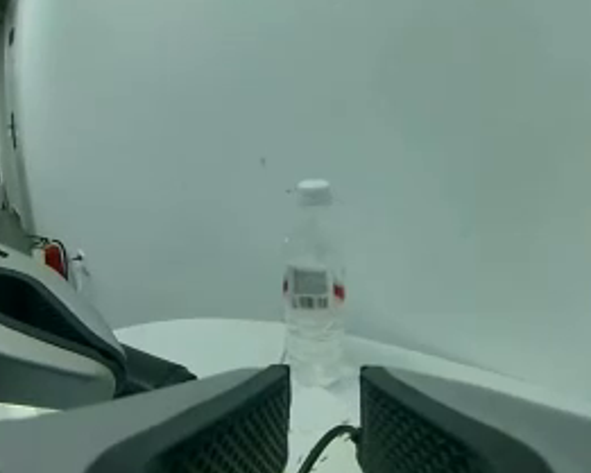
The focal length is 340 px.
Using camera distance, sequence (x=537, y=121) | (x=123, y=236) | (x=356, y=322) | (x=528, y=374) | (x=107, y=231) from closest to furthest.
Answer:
(x=537, y=121) → (x=528, y=374) → (x=356, y=322) → (x=123, y=236) → (x=107, y=231)

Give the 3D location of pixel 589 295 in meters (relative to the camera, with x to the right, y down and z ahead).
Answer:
(0.289, 0.065, 0.272)

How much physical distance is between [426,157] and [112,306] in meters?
1.32

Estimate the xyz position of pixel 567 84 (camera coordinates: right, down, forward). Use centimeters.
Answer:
(24.7, -13.5, 23.9)

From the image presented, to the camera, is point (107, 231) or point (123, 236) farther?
point (107, 231)

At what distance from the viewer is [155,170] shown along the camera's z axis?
2.496 feet

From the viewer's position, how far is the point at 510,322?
33.4 cm

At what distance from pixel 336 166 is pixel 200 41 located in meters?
0.36

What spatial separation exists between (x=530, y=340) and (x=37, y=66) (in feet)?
7.43

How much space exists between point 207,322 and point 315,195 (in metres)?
0.29

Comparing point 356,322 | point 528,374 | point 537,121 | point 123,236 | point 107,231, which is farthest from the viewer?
point 107,231

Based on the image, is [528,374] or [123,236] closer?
[528,374]

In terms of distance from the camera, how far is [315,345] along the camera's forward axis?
0.34m

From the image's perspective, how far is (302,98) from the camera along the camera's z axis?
1.444ft

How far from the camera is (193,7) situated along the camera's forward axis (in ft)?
1.78

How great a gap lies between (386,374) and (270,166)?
17.43 inches

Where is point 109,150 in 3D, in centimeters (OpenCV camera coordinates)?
(-54.7, -24.2, 93.0)

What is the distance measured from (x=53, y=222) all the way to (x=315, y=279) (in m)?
2.04

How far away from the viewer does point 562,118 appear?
251 millimetres

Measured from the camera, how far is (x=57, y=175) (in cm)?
147.5

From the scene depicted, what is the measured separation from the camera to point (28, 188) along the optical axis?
7.564 feet

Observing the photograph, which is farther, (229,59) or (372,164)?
(229,59)

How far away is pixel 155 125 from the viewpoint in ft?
2.36
